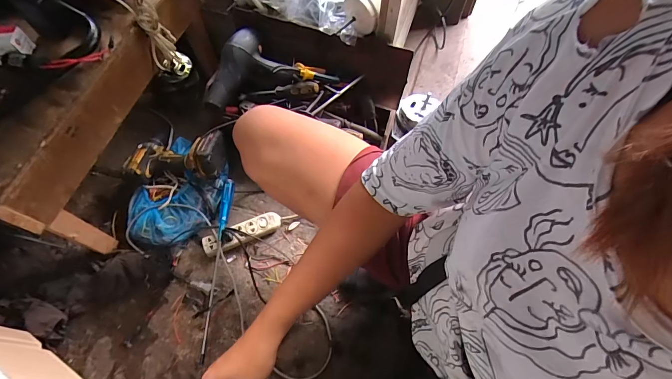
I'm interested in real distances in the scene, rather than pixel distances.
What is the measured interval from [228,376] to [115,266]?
19.58 inches

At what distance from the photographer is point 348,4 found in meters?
0.77

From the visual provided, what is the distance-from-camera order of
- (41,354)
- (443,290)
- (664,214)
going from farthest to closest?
1. (41,354)
2. (443,290)
3. (664,214)

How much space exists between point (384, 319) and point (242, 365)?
0.41 m

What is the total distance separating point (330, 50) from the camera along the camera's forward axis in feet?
2.75

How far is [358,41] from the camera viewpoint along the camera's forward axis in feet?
2.55

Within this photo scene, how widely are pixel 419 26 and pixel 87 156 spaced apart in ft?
3.35

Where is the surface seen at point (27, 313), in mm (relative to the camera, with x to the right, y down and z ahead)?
(-602, 241, 673)

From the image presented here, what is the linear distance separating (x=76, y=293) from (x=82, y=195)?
0.876ft

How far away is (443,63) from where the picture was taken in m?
1.08

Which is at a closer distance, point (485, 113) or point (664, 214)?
point (664, 214)

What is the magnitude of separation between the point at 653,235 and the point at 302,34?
2.655 ft

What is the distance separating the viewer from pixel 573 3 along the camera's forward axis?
203 millimetres

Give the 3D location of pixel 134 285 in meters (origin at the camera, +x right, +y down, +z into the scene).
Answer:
(-0.439, 0.208, 0.751)

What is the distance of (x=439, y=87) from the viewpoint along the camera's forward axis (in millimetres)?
1050

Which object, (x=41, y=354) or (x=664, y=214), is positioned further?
(x=41, y=354)

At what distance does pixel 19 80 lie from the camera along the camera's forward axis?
0.60 metres

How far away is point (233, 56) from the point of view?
830 millimetres

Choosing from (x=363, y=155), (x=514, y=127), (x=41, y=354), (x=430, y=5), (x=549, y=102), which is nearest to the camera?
(x=549, y=102)

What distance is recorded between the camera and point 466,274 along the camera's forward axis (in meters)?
0.27

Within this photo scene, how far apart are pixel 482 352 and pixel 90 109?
71.2 cm

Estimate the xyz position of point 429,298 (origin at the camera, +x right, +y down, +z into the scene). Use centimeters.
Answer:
(10.2, 12.0, 37.9)

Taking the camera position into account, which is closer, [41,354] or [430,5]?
[41,354]
